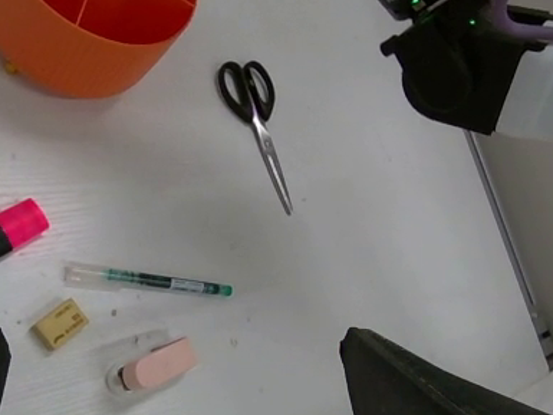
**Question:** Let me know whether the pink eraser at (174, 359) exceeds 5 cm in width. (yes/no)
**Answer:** no

